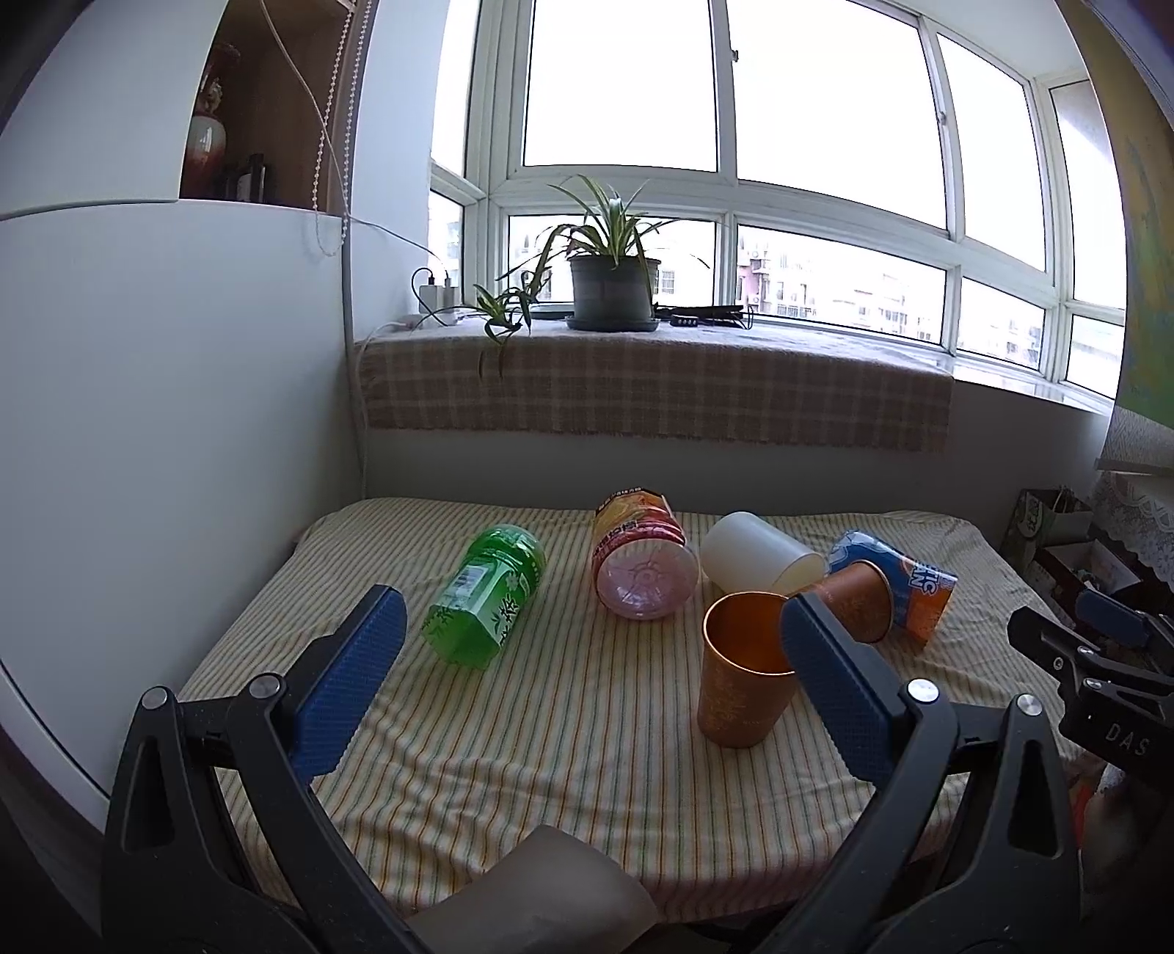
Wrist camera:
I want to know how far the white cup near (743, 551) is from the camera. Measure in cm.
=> That's 34.8 centimeters.
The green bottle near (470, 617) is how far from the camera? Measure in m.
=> About 0.278 meters from the camera.
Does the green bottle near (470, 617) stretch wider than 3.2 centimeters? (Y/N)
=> Y
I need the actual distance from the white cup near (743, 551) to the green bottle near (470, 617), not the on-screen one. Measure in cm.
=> Approximately 21.6 centimeters.
